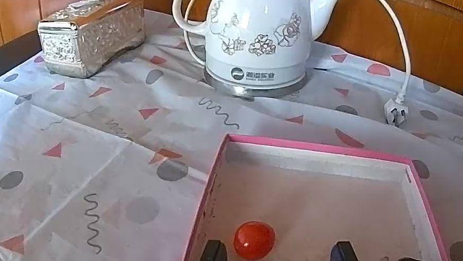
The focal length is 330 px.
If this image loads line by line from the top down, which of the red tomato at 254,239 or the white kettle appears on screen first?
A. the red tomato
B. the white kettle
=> B.
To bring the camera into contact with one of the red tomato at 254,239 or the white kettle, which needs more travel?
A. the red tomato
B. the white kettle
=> B.
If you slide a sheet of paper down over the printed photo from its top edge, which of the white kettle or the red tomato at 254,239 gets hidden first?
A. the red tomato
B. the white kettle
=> B.
